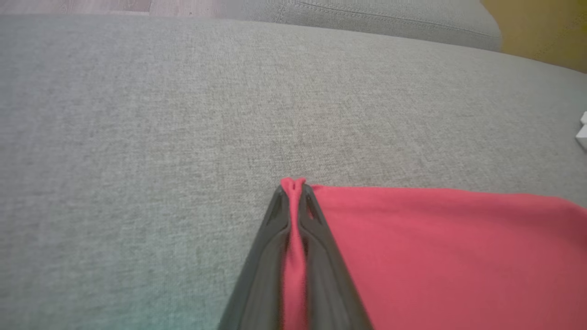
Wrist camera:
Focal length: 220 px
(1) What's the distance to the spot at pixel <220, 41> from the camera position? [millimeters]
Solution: 167
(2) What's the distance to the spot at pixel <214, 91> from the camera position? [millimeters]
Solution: 134
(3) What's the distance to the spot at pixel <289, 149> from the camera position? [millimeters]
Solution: 120
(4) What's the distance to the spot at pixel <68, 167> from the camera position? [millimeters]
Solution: 95
